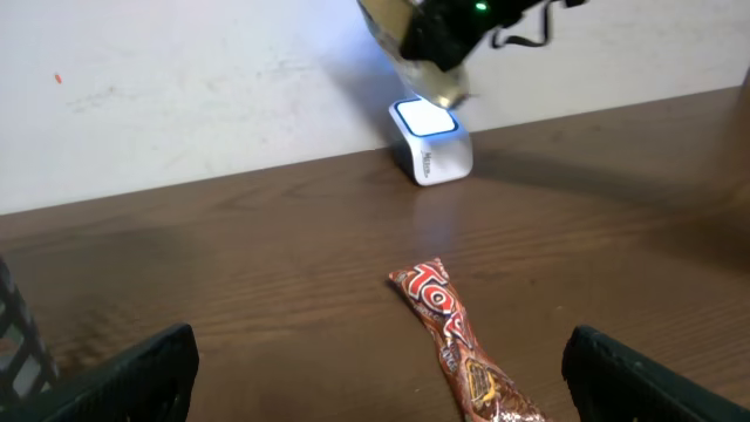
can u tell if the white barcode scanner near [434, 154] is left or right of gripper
right
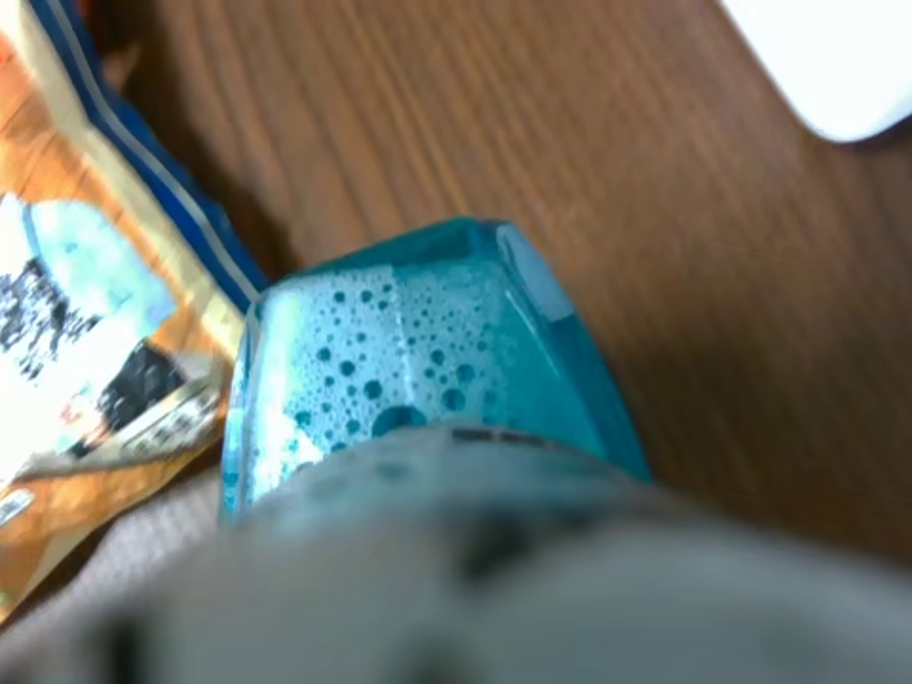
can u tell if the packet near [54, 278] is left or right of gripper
left
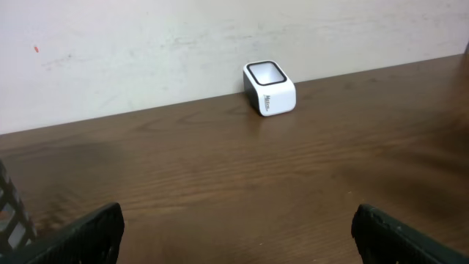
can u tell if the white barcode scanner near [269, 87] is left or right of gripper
right
